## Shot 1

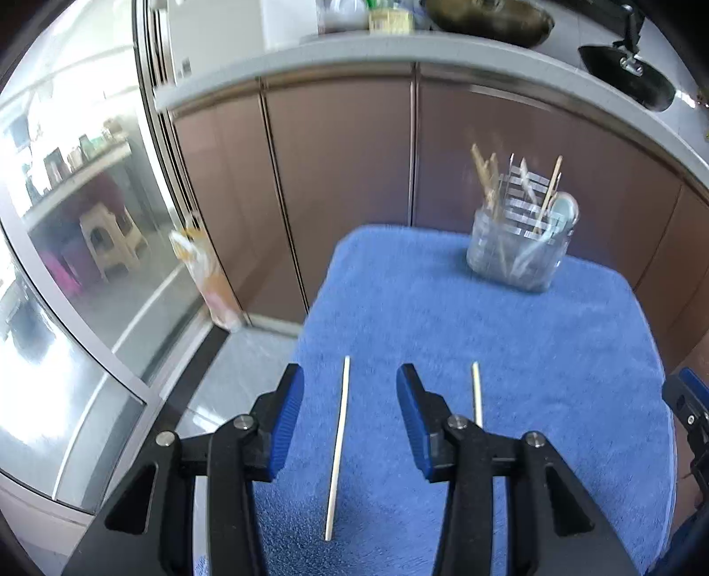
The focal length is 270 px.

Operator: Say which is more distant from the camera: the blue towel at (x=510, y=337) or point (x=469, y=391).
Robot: the blue towel at (x=510, y=337)
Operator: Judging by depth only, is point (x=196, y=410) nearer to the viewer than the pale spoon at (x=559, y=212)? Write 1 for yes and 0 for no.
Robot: 0
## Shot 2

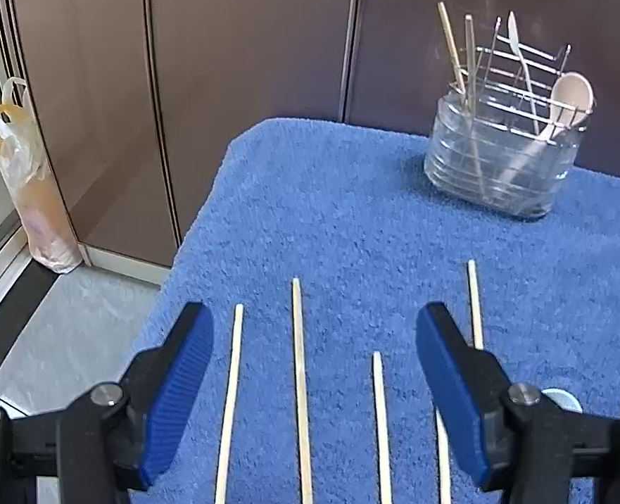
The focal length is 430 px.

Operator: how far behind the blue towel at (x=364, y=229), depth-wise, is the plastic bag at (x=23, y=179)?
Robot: approximately 303 millimeters
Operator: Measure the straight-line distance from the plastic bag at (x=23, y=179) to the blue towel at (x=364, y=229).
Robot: approximately 673 millimeters
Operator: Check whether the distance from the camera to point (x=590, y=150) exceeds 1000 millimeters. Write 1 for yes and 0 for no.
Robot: 0
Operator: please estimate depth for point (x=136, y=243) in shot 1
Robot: approximately 643 millimeters
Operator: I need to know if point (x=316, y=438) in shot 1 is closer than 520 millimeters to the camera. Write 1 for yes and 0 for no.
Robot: 1
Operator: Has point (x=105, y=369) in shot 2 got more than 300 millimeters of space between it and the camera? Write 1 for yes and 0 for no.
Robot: 1
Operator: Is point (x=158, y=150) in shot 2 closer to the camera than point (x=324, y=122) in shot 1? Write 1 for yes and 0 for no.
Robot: 0
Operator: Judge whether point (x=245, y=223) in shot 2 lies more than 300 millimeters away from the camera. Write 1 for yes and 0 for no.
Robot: 1
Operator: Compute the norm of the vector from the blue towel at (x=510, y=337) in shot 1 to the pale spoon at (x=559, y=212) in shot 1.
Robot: approximately 181 millimeters
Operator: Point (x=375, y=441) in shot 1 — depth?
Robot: approximately 226 millimeters
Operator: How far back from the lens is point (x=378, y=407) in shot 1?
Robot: approximately 251 millimeters
